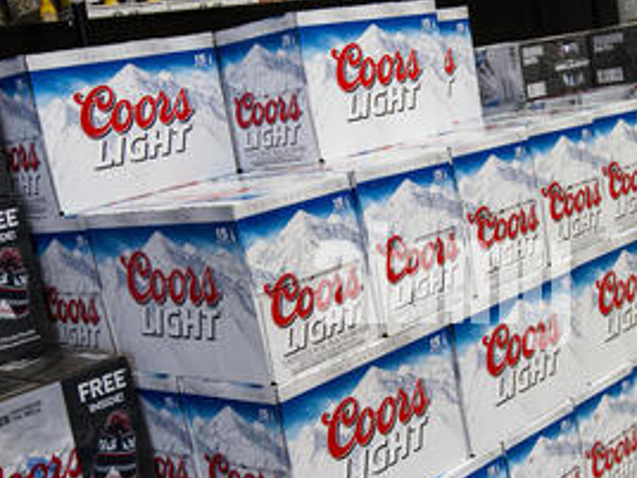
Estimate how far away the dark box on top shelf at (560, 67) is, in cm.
353.1
